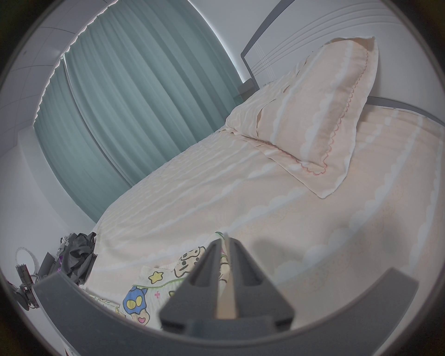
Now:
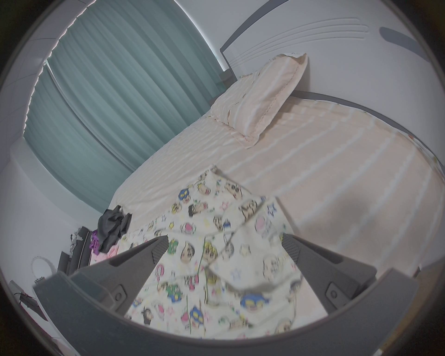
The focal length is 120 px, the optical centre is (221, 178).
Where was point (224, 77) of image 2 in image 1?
[243, 90]
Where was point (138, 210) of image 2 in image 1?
[102, 256]
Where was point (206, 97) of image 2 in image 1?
[222, 113]
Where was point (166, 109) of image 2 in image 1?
[174, 122]
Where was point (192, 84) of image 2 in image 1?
[206, 96]
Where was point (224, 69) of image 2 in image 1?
[243, 81]
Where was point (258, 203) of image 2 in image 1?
out of view
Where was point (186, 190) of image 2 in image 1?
[143, 292]
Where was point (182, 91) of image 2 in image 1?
[194, 103]
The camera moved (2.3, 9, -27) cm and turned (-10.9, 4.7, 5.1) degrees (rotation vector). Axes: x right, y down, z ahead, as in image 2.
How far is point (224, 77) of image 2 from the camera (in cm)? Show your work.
Match in image 1: (243, 90)
Lens distortion: too large to triangulate
Depth ≈ 107.4 cm
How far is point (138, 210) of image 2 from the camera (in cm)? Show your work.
Match in image 1: (102, 256)
Lens distortion: too large to triangulate
Depth ≈ 54.2 cm
